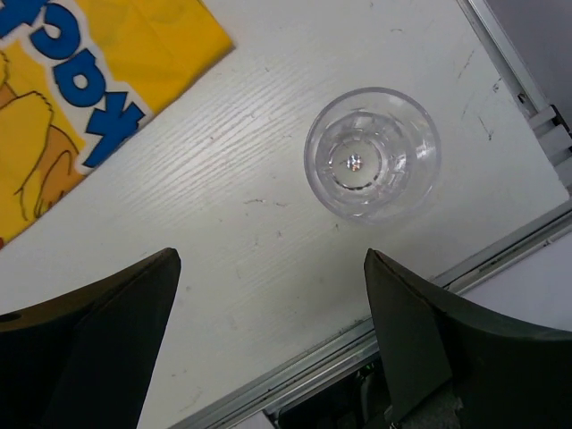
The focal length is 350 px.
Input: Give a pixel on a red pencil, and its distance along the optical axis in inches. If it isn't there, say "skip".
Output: skip
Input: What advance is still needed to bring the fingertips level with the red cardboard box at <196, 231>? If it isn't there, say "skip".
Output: skip
